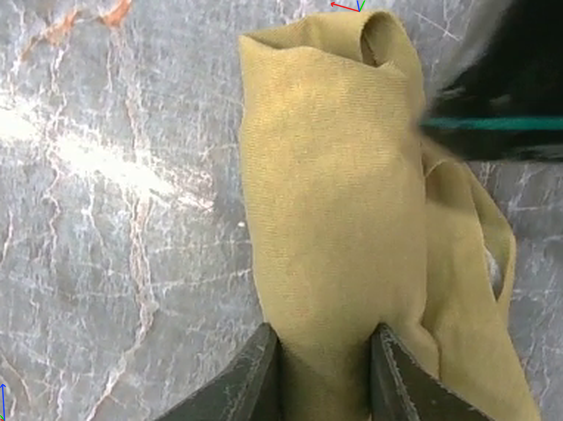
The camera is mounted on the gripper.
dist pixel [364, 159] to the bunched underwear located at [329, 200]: 0.5 inches
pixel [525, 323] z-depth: 6.3 inches
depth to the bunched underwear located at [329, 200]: 4.9 inches
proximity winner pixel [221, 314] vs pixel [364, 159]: Pixel [364, 159]
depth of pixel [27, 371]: 6.5 inches
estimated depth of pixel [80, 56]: 5.9 inches
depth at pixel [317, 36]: 5.3 inches
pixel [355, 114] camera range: 4.9 inches
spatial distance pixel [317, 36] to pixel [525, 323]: 3.9 inches
